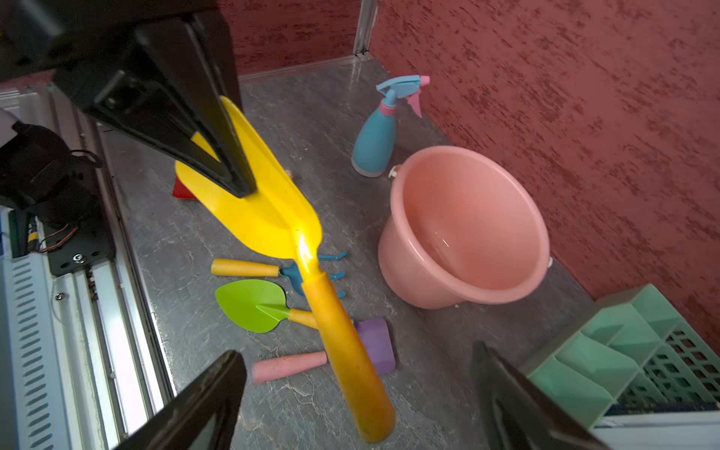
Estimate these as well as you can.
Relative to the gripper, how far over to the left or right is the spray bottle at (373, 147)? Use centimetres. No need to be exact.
Taken left-right from the claw, the spray bottle at (373, 147) is located 3 cm right.
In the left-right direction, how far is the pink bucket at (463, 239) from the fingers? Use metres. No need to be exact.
The lateral move that lines the hand up with the pink bucket at (463, 239) is 0.19 m right.
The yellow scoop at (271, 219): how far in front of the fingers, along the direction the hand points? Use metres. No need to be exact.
The yellow scoop at (271, 219) lies ahead of the gripper tips, along the gripper axis, by 0.07 m.
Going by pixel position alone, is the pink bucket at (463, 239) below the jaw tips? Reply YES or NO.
NO.
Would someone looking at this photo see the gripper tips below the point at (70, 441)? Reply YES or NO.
NO.
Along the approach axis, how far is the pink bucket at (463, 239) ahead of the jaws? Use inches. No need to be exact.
Depth-wise, along the approach, the pink bucket at (463, 239) lies in front of the fingers by 13 in.
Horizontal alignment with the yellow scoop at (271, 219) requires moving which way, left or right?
Relative to the end effector, the yellow scoop at (271, 219) falls on the left.
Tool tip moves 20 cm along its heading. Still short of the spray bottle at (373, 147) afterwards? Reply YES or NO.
YES
